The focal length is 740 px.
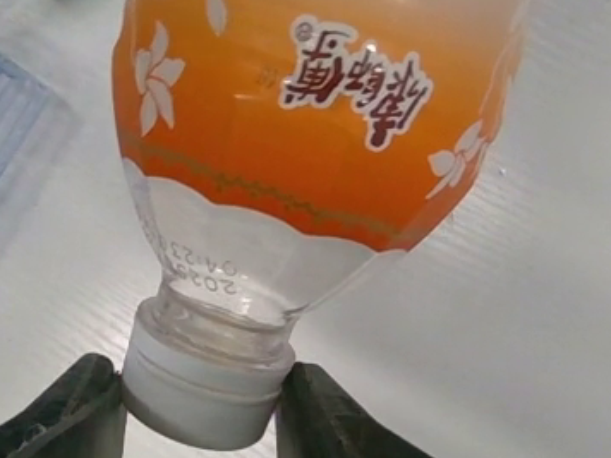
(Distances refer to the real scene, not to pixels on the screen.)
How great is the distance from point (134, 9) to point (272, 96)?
2.7 cm

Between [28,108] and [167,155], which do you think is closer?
[167,155]

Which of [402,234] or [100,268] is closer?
[402,234]

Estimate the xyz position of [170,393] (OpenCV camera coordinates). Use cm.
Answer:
(-2.3, 2.8, 12.3)

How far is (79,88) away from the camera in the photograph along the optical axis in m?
0.325

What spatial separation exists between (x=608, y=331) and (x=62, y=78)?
25.1 centimetres

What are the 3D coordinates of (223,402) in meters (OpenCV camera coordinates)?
(-0.014, 0.030, 0.125)

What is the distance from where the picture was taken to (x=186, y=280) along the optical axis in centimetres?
12.1

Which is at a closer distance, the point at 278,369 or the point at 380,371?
the point at 278,369

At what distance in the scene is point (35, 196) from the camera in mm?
325

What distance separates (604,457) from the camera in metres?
0.296

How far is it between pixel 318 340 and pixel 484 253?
0.075 m

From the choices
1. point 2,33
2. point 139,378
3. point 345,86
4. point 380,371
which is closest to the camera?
point 345,86

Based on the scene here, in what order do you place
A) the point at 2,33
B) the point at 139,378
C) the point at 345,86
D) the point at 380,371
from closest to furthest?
the point at 345,86
the point at 139,378
the point at 380,371
the point at 2,33

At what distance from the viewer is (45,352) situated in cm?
32.0

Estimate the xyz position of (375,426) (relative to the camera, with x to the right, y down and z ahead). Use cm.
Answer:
(1.0, 2.8, 10.6)

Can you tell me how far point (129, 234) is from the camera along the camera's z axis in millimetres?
320

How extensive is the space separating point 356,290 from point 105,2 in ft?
0.548

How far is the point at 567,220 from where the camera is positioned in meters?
0.303

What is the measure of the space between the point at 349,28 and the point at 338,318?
221 mm

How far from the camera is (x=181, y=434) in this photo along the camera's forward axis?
0.125m

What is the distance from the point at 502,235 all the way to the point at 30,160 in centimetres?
20.5

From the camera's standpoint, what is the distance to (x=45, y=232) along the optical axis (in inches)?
12.73
